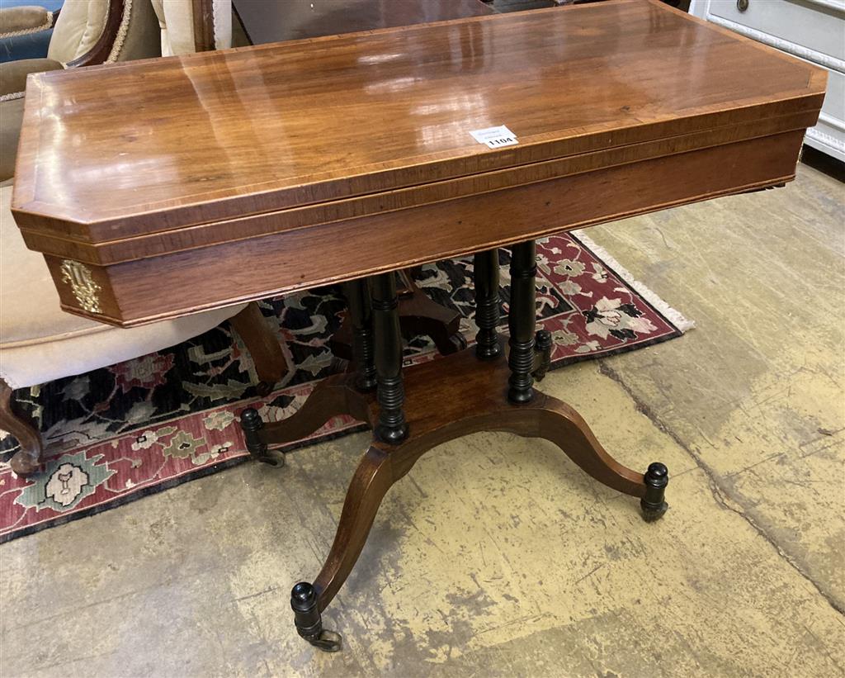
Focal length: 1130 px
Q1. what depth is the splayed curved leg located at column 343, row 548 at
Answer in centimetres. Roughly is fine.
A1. about 164 cm

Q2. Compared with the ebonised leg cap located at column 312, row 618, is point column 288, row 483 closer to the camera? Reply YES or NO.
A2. NO

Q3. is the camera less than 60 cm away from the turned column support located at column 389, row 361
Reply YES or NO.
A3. NO

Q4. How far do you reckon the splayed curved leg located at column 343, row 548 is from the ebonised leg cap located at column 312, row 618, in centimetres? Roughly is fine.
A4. about 11 cm

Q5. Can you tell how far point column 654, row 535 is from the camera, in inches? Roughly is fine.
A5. about 69 in

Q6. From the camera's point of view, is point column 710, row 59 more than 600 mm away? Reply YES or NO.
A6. YES

